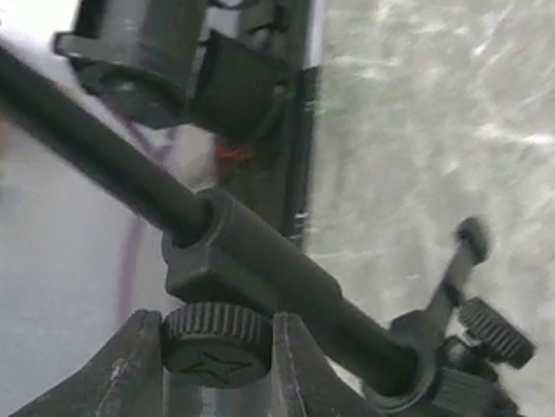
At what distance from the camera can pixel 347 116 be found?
47.1 cm

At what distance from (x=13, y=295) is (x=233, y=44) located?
41.1cm

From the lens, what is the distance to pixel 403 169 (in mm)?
424

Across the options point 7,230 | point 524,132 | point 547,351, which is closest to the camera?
point 547,351

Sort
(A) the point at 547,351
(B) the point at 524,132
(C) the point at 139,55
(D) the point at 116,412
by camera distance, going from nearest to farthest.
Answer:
(D) the point at 116,412 < (A) the point at 547,351 < (B) the point at 524,132 < (C) the point at 139,55

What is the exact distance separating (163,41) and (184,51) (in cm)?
1.4

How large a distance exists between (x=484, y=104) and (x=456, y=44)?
4.6 centimetres

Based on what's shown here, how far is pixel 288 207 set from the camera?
1.570ft

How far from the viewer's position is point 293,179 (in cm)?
48.3

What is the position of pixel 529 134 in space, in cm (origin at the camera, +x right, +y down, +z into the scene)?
(12.1, -3.6, 37.1)

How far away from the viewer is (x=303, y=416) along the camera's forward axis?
9.1 cm

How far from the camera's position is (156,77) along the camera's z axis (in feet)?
1.377

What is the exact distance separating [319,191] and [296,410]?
379 millimetres

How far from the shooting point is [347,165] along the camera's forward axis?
1.504ft

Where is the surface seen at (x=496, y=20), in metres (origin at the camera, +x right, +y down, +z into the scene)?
(0.115, -0.099, 0.407)

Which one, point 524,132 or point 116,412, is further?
point 524,132

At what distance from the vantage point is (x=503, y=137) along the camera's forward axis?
0.382 meters

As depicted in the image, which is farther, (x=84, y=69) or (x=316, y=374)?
(x=84, y=69)

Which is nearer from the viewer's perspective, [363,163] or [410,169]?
[410,169]

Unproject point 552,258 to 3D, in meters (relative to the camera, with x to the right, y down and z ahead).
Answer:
(0.123, 0.022, 0.344)

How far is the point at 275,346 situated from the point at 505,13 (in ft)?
1.075

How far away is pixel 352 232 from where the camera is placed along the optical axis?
1.442ft

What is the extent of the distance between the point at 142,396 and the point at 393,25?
1.276 ft
